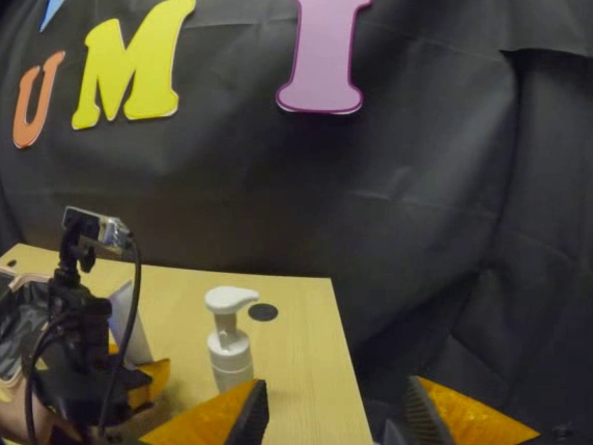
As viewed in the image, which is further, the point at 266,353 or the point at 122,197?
the point at 122,197

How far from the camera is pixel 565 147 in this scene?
541 millimetres

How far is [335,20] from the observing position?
57.4cm

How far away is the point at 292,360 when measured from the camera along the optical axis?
1.538 feet

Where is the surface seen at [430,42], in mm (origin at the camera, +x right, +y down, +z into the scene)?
(297, -492, 611)

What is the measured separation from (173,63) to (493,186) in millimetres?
869

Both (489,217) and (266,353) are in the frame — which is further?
(489,217)

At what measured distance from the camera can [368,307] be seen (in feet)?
2.739

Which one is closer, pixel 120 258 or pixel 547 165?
pixel 547 165

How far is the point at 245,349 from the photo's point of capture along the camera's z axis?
0.301 m

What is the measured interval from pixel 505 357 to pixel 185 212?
3.084 ft

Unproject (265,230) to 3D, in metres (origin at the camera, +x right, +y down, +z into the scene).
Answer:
(-0.071, 0.021, 0.750)

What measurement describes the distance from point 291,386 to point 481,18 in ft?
3.363

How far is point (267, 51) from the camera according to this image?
600 mm

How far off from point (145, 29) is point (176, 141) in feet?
1.138

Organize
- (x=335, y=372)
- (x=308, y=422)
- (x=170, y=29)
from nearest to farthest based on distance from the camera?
(x=308, y=422)
(x=335, y=372)
(x=170, y=29)

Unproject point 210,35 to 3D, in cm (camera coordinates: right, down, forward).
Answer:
(-20.6, -47.0, 59.6)

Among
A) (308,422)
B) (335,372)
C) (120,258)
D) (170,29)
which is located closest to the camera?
(308,422)

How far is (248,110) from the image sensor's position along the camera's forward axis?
2.126ft

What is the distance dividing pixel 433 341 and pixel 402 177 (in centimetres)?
61.0

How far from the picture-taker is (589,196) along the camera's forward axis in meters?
0.487

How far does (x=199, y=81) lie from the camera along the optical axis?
2.074 feet

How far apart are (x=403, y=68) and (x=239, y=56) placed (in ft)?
1.191
